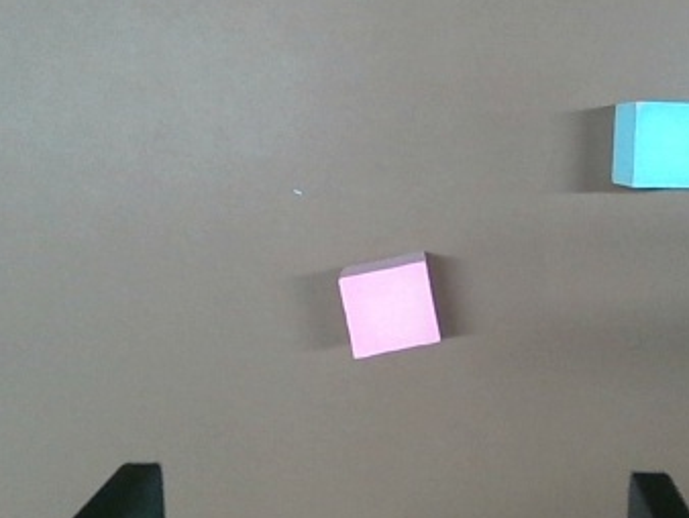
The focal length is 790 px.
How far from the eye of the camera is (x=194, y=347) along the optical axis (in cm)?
64.6

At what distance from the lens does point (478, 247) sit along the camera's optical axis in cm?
61.4

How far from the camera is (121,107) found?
0.623 m

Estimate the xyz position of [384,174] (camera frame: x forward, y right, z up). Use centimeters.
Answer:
(61.2, 3.2, 6.6)

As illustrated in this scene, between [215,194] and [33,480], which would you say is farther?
[33,480]

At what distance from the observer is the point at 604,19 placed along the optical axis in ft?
1.902

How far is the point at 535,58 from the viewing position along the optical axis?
0.589m

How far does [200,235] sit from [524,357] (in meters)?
0.272

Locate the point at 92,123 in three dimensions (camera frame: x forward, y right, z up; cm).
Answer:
(62.7, -19.0, 10.5)

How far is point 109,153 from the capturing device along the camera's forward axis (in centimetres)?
62.9

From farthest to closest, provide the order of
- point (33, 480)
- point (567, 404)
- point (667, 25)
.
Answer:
point (33, 480) > point (567, 404) > point (667, 25)

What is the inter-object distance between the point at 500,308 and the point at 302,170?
7.45 inches

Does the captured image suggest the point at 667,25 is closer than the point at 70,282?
Yes

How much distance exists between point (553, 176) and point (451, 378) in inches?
7.07

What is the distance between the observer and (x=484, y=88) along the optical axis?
23.46 inches

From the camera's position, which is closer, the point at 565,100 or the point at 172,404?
the point at 565,100

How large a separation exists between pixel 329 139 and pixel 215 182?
0.094m

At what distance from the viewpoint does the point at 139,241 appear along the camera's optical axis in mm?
637

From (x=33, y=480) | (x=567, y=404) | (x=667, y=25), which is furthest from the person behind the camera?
(x=33, y=480)

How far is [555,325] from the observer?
618 mm

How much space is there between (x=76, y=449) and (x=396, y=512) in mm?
260

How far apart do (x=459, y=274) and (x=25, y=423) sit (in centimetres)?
36.3

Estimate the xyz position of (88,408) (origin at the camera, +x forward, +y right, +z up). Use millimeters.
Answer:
(661, -199, -117)
